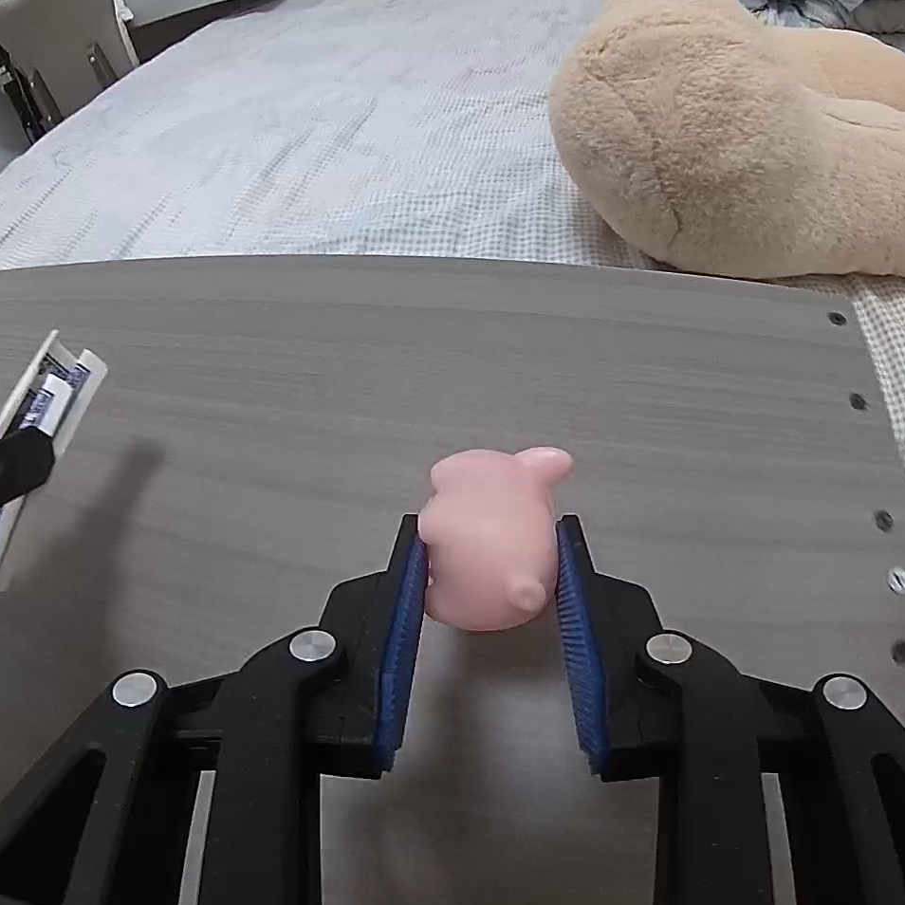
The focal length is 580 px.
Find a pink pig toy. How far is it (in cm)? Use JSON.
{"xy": [485, 544], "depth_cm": 10.3}
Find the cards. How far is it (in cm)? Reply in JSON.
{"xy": [48, 392], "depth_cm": 14.7}
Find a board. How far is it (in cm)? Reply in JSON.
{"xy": [390, 363], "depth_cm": 21.9}
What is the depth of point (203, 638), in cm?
15.3
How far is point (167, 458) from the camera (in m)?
0.197
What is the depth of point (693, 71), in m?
0.261
